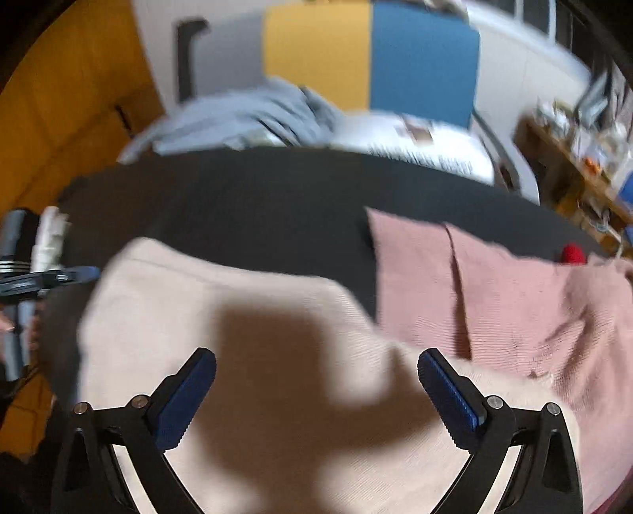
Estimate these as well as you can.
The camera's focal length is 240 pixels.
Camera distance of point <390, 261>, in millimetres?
I'd estimate 219 mm.
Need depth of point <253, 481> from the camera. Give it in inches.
Roughly 5.0 in.
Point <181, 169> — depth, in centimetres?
It's roughly 37.1 cm from the lens.
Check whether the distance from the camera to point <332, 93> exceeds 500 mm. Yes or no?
yes
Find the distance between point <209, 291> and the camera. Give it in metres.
I'd say 0.217 m.
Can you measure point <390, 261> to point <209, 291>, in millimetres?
About 173 mm, straight-line.
